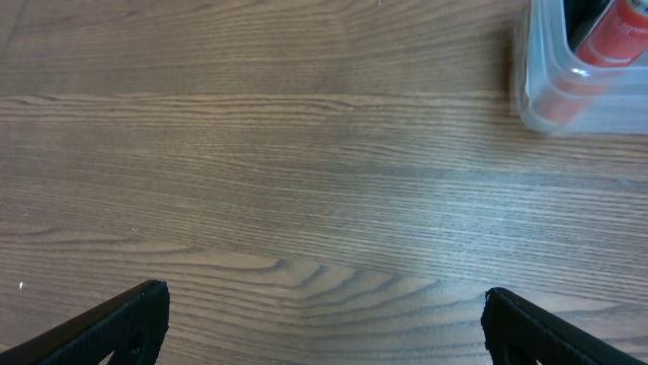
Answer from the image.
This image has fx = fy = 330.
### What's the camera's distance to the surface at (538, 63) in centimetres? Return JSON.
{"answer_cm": 20.9}

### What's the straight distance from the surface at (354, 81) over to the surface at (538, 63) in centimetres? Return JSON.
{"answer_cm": 15.6}

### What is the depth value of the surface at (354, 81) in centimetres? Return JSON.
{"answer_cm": 32.0}

